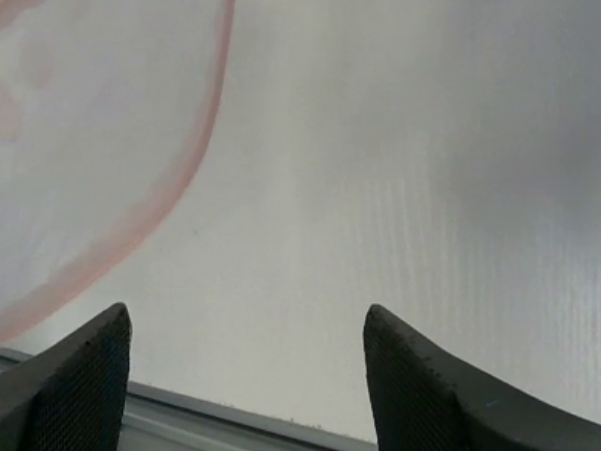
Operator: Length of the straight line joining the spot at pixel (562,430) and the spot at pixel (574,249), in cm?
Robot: roughly 18.1cm
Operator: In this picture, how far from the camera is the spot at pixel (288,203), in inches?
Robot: roughly 12.6in
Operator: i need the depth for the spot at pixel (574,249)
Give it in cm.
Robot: roughly 24.6cm
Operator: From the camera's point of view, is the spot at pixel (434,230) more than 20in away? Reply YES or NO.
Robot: NO
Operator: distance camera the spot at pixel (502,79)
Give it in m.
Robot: roughly 0.251m
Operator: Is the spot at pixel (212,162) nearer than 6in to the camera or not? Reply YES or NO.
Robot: NO
